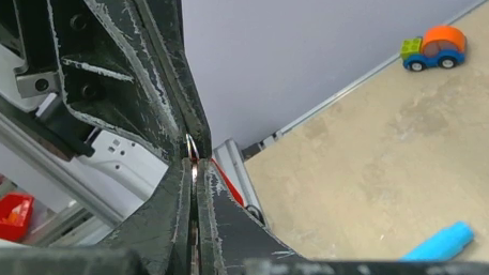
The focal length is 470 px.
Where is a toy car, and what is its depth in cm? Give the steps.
Pixel: (434, 50)
Edges: (431, 28), (435, 66)
Size in the image = √((435 − 431)² + (66 − 28)²) = 38 px
Physical size ≈ 6.3 cm
Depth = focal length × physical size ÷ size in the image = 470 × 6.3 ÷ 38 = 77.9 cm
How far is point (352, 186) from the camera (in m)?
0.72
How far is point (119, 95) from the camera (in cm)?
18.8
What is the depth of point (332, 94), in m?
0.93
